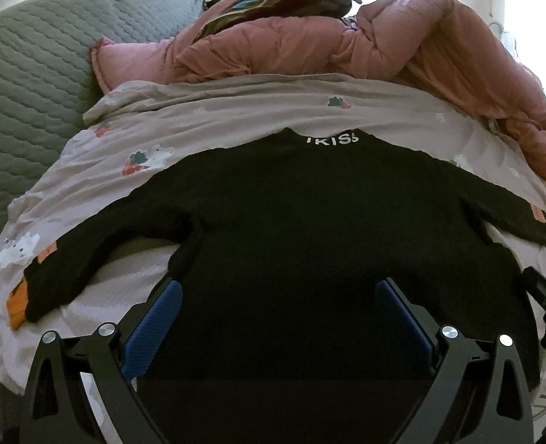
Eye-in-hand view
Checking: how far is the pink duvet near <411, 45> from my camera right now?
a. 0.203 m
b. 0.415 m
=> b. 0.415 m
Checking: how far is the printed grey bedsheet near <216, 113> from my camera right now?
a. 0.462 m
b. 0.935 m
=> a. 0.462 m
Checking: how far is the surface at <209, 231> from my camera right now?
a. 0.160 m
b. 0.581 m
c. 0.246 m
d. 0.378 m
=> c. 0.246 m
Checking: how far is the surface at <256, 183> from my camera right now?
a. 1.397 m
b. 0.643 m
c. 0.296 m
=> c. 0.296 m
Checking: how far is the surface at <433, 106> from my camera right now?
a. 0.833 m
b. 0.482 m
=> b. 0.482 m
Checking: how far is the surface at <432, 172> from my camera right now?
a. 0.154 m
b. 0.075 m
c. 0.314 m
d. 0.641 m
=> c. 0.314 m
